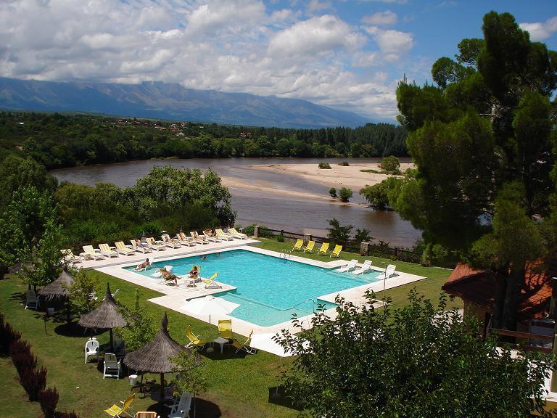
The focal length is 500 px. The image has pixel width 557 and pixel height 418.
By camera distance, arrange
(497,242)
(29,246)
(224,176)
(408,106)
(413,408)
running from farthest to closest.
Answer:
(224,176) > (29,246) > (408,106) > (497,242) > (413,408)

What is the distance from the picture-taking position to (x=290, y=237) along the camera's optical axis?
3003 cm

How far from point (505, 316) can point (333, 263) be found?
12.3m

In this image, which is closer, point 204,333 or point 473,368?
point 473,368

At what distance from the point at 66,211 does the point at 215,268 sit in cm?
1316

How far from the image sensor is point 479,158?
11.8 metres

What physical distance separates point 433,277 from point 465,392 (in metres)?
17.6

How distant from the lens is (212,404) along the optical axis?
10742 mm

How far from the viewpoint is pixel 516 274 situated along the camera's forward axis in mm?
12000

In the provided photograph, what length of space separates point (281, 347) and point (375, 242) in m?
26.0

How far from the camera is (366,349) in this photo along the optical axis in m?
6.19

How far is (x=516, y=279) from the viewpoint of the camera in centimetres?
1206

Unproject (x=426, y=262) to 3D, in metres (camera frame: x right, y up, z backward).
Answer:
(7.10, -2.55, -23.98)

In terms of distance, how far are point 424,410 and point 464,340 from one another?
1276mm

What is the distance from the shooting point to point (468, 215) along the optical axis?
483 inches

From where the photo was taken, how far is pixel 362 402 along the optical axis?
5.46 metres

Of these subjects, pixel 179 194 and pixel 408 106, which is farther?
pixel 179 194

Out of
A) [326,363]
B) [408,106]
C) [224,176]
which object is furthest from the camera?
[224,176]

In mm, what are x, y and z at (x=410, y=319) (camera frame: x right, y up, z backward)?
(1676, -1408, -6379)

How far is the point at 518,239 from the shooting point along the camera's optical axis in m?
10.4

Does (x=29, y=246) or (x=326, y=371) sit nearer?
(x=326, y=371)

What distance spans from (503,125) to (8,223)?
1631cm

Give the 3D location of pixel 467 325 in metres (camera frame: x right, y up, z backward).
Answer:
(2.56, -1.58, -6.80)
